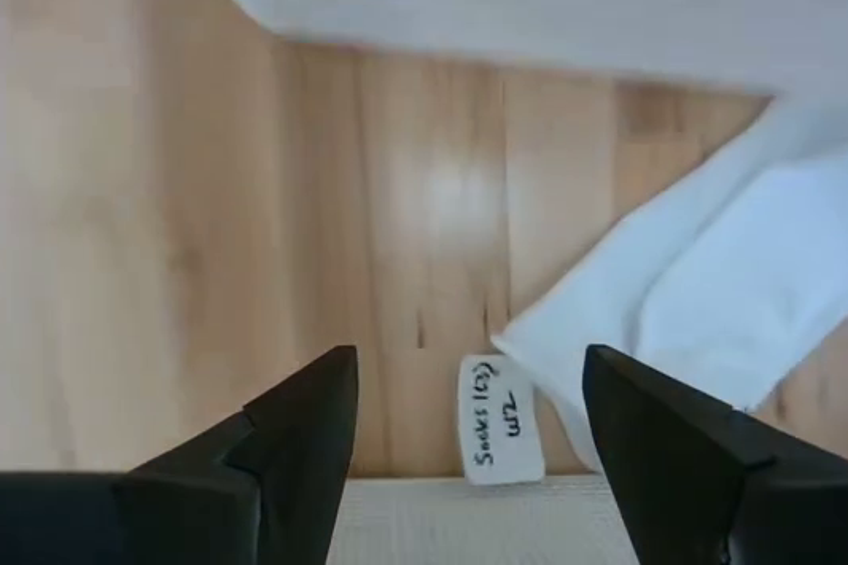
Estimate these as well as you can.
- From the jaws, how far left or right is the white sock?
- right 0.119 m
- Work out how the tool tip must move in its own frame to touch the paper label.
- right 0.021 m, down 0.064 m, forward 0.071 m
- how far forward along the gripper's axis is the white sock relative to the finger tips
- approximately 0.102 m
